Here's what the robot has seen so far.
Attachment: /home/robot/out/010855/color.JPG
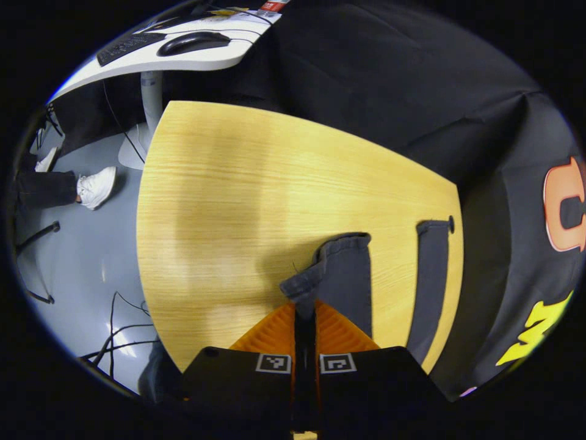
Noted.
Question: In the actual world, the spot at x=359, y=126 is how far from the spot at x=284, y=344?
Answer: 77.7 centimetres

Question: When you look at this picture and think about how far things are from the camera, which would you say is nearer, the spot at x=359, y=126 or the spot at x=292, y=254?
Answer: the spot at x=292, y=254

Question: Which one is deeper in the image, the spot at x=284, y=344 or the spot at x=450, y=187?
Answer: the spot at x=450, y=187

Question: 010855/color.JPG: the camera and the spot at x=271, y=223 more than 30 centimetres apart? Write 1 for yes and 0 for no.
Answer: 0

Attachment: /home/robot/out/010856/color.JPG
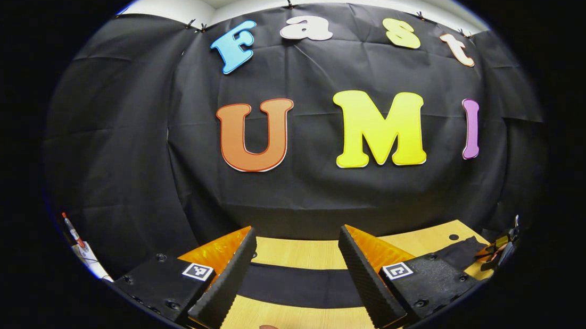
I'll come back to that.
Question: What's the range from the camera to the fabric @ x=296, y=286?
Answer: 39.2 centimetres

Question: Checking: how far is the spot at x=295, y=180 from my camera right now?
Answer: 59.6 centimetres

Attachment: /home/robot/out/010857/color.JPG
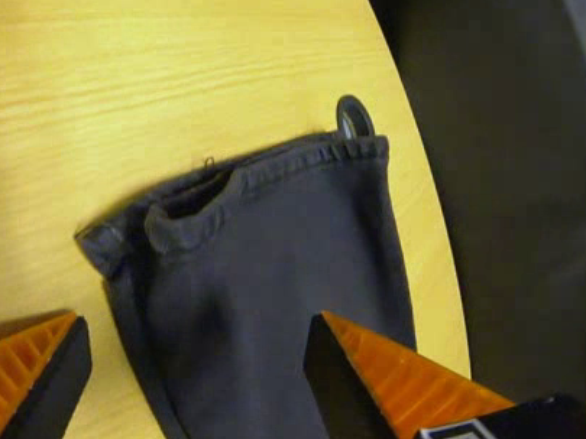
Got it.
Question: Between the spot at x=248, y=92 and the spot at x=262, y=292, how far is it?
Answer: 13.3 centimetres

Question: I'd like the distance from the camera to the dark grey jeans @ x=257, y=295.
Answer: 23.6 centimetres

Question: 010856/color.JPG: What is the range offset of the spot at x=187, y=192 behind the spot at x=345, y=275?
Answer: 29.8 centimetres

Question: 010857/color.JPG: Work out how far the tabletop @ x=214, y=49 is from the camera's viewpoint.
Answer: 25.0 centimetres

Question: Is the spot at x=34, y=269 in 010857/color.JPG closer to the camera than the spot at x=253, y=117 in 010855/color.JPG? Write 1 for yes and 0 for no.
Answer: 1

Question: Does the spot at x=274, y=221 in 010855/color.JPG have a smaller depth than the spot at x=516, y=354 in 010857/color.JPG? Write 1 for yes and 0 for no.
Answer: 1

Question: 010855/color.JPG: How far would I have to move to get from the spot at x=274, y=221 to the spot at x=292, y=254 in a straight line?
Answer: 3.8 centimetres

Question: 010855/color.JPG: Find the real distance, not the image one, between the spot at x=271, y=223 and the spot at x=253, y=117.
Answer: 13.1 centimetres

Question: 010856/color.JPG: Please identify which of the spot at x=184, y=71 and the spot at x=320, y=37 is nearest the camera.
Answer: the spot at x=320, y=37

